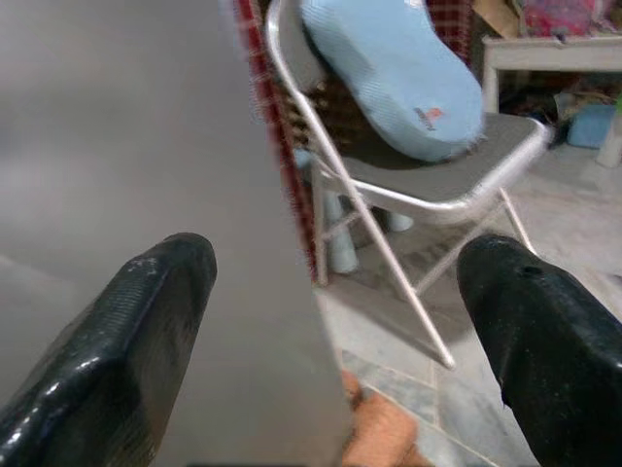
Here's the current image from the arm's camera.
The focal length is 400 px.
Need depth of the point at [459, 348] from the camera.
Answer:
93.0 cm
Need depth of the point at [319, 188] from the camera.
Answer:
91.6 cm
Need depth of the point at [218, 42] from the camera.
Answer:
26.7 cm
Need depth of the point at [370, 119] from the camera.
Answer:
77.6 cm
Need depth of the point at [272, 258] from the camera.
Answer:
36.7 cm
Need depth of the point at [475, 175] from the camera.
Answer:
75.3 cm
